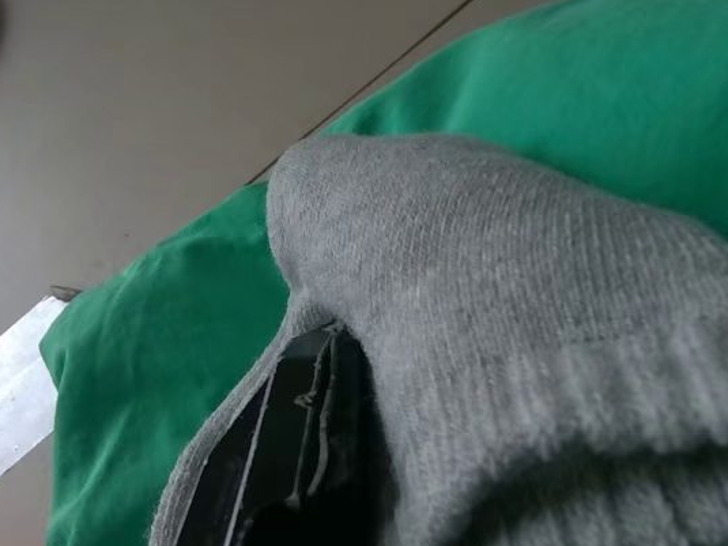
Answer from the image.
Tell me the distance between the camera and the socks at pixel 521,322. 56 mm
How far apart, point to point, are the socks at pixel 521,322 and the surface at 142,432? 116 mm
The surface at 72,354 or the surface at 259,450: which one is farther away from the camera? The surface at 72,354
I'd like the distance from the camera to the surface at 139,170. 219 mm
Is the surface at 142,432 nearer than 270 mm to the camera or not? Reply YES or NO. YES
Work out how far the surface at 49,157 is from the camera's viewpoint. 248 mm
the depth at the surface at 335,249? 89 mm
